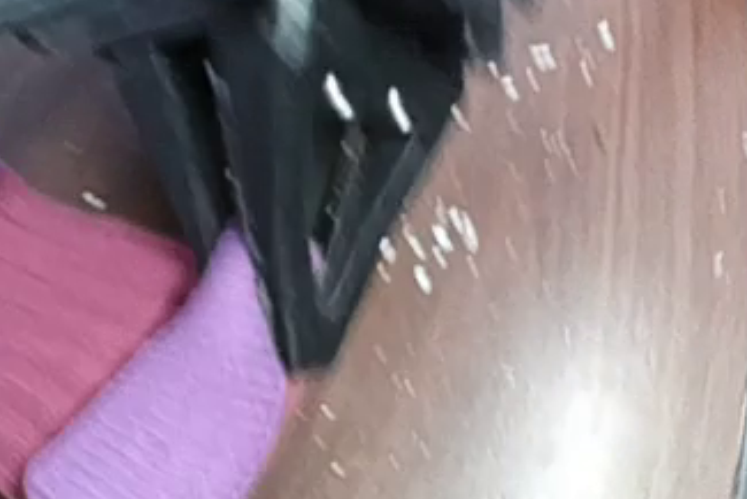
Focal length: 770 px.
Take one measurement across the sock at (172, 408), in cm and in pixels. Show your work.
Actual size ≈ 3.6 cm
Endpoints: (126, 369), (255, 479)
Size in pixels = sqrt((255 - 126)^2 + (479 - 369)^2) = 170 px
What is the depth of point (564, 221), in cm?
21.9
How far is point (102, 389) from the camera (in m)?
0.170
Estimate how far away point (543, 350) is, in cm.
19.5
